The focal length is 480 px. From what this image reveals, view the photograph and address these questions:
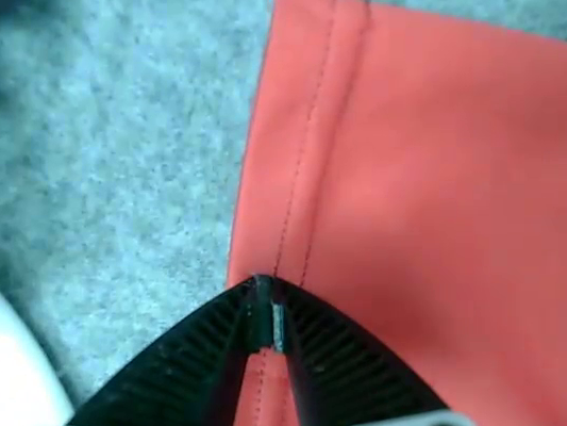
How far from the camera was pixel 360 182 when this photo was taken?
0.115 meters

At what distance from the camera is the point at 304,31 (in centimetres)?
10.6

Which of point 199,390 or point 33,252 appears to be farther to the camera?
point 33,252

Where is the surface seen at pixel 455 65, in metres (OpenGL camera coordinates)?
(0.038, 0.033, -0.107)

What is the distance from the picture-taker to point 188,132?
0.375 feet

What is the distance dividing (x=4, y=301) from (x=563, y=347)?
0.142 m

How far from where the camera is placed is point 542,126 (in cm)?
11.0

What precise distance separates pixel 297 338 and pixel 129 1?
0.081 meters

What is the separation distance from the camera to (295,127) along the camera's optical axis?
4.37 inches

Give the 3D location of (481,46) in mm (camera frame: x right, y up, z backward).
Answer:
(44, 37, -106)

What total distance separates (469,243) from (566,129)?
0.034 m

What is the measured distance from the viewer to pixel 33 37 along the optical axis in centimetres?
10.8

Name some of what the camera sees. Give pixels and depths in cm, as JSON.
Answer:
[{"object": "straight hem", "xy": [303, 151], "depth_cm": 11.2}]

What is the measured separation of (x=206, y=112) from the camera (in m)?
0.113

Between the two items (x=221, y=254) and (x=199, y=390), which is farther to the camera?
(x=221, y=254)

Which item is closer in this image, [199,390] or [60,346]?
[199,390]

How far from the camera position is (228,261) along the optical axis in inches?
4.88
